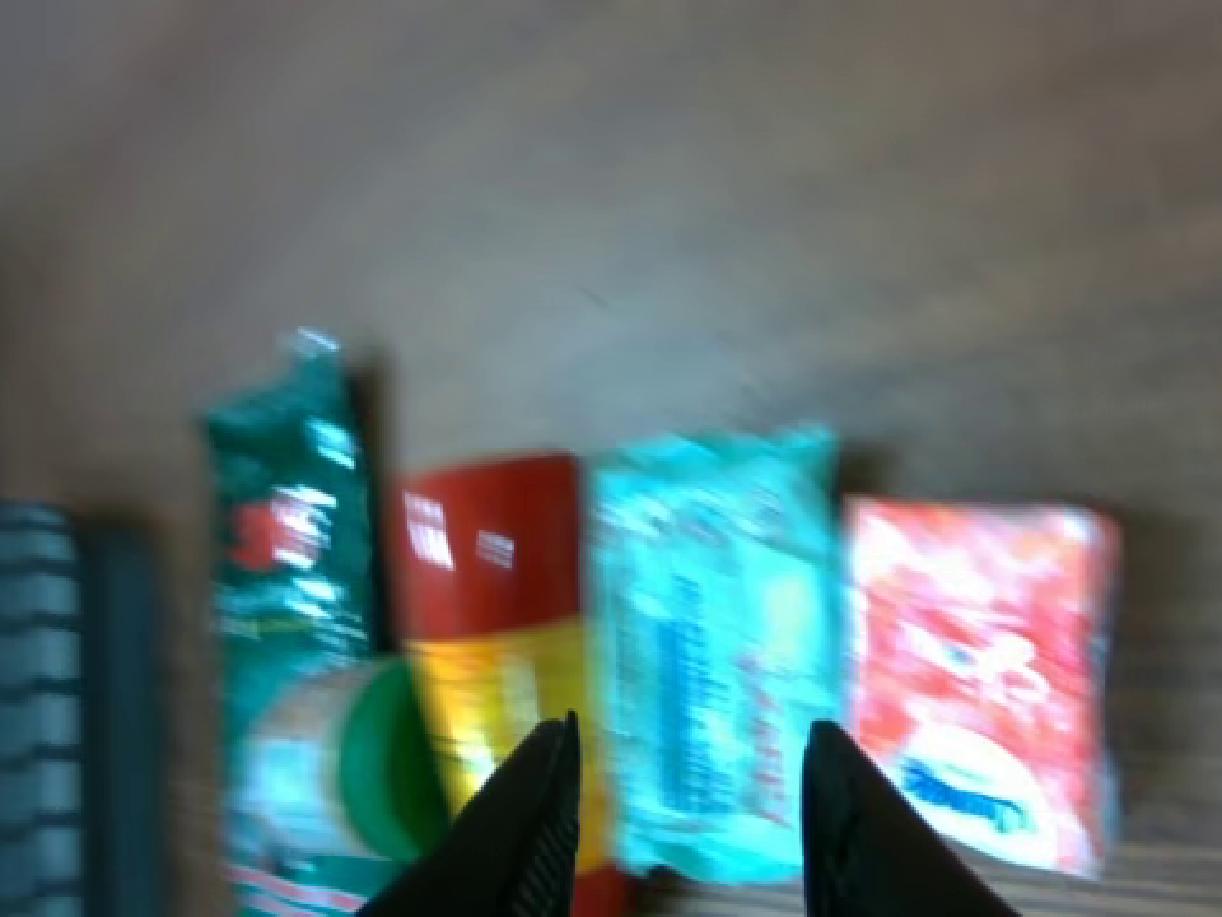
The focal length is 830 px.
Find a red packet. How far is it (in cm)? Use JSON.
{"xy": [978, 576], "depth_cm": 17.2}
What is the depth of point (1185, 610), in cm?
17.4
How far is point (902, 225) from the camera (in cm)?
21.5
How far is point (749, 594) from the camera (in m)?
0.21
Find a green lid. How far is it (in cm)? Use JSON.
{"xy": [395, 803], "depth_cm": 24.0}
